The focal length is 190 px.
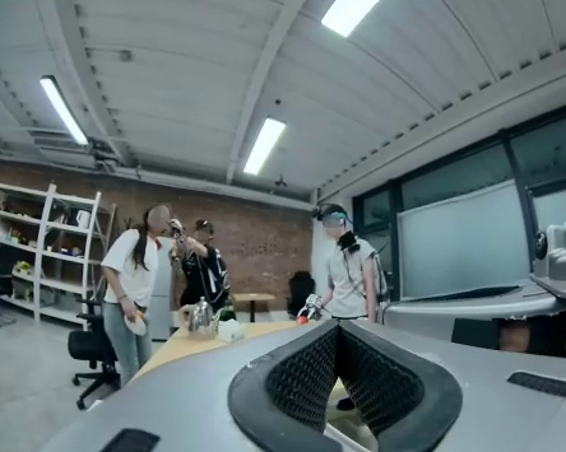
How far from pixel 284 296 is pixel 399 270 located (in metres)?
2.29

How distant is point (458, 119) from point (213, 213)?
3925 millimetres

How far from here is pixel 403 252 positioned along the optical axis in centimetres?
227.8

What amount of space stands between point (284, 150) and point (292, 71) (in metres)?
1.31

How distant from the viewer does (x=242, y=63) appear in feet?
4.80

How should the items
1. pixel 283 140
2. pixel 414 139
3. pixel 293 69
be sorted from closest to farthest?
1. pixel 293 69
2. pixel 414 139
3. pixel 283 140

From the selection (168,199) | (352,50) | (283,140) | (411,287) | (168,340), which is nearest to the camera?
(168,340)

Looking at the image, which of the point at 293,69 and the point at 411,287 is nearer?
the point at 293,69

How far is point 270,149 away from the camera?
217.9 centimetres

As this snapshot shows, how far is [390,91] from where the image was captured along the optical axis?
144.5cm

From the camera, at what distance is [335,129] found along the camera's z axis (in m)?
2.16

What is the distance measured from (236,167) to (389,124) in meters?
2.54

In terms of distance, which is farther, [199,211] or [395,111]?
[199,211]

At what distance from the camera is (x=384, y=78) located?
1.33 meters

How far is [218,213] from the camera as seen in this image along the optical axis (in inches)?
144.93

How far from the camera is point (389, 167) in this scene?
2.30m

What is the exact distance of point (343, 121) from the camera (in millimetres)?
2016

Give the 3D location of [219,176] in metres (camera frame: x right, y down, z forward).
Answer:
(-1.249, -0.955, 3.788)

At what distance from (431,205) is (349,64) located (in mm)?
1862

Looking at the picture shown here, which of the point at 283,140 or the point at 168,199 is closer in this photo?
the point at 283,140

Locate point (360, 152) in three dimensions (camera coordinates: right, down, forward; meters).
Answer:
(1.076, -1.091, 2.530)

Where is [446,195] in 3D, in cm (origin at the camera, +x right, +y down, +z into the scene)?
(198.5, -39.3, 180.7)

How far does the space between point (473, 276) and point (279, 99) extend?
9.209 ft
